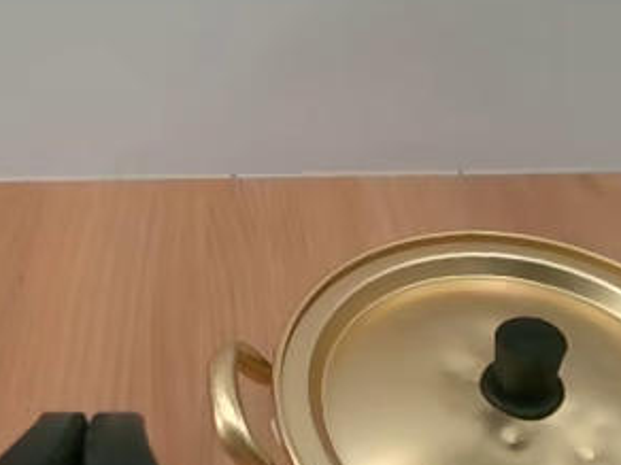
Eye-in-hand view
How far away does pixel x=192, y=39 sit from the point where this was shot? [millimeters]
Roughly 455 mm from the viewpoint.
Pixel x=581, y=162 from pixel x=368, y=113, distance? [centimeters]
They're about 13.5 cm apart.
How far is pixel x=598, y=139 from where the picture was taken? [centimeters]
I'd estimate 51.9 cm.
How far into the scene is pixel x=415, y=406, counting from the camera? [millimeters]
It's about 298 mm away.
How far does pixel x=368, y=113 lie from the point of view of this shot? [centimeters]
Roughly 49.6 cm.
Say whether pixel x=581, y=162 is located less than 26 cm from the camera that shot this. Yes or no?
No.
